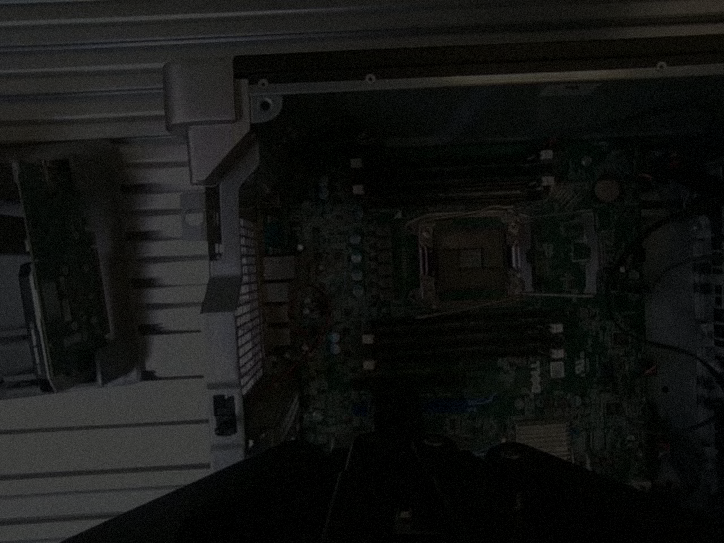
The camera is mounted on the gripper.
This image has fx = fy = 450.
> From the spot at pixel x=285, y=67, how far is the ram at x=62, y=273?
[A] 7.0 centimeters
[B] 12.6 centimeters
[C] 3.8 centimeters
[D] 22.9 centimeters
D
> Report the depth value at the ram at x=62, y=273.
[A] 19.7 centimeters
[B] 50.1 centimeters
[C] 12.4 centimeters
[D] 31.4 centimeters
D
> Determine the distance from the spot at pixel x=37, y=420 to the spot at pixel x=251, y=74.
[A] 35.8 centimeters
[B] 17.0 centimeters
A
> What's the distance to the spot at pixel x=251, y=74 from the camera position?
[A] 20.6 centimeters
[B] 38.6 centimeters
A
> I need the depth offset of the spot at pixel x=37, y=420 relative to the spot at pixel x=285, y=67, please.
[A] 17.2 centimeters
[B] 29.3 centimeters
A
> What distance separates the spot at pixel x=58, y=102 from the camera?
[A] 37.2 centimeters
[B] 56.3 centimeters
A
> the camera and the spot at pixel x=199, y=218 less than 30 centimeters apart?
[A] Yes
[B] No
A
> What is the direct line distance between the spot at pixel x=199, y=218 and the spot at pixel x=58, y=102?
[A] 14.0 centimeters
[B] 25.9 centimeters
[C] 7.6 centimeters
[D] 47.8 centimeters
B
